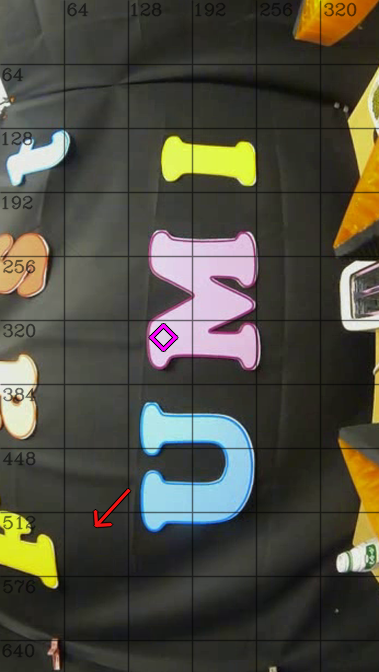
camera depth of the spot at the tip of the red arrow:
81 cm.
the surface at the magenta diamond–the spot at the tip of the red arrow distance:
55 cm.
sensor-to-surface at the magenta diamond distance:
85 cm.
